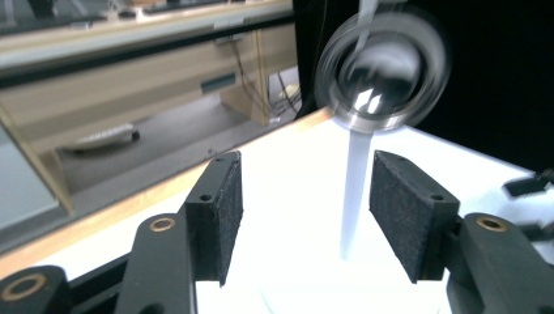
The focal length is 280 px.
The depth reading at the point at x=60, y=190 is 128.5 cm.
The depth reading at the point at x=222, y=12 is 137.8 cm.
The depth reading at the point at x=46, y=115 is 114.9 cm.
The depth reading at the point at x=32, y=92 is 109.1 cm.
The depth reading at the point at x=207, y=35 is 108.8 cm.
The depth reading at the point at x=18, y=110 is 108.7 cm.
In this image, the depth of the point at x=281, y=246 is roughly 35.8 cm.
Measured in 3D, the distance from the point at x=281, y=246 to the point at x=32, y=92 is 125.7 cm.
